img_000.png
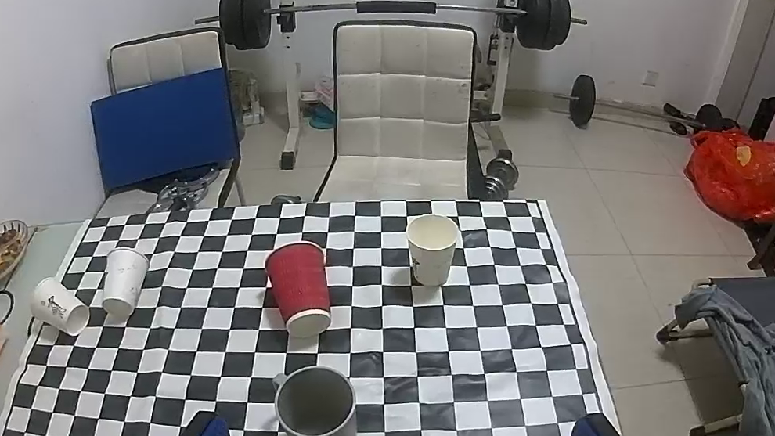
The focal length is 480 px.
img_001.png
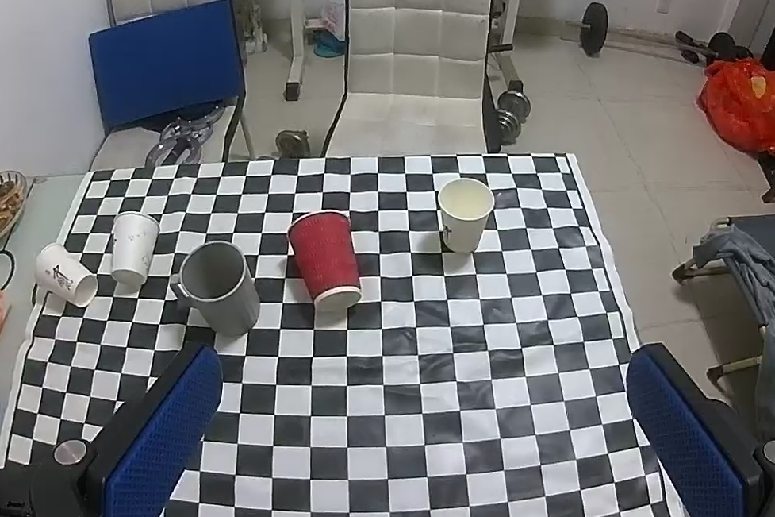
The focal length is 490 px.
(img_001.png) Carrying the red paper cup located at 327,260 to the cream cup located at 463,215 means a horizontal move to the right in the frame.
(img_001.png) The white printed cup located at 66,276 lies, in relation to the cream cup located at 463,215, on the left side of it in the image.
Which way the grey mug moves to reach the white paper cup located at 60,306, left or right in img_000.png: left.
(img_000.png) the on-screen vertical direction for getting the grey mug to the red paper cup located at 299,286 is up
